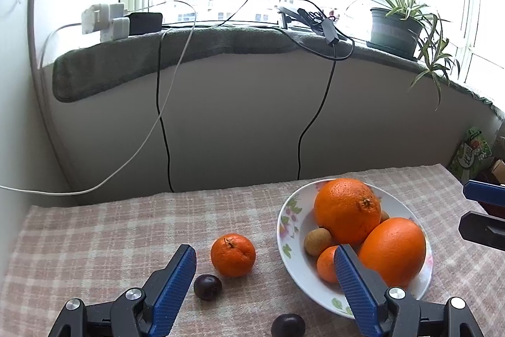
If the arm must stay on the far side of the small brown fruit located at 318,239 from the small oval orange fruit located at 233,251, which side of the small brown fruit located at 318,239 should it be on, left or right? Answer in JSON.

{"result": "right"}

Tap the small brown fruit located at 318,239 on its side farthest from the small oval orange fruit located at 233,251. Does it scoot left or right as the camera sees it? Answer in JSON.

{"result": "left"}

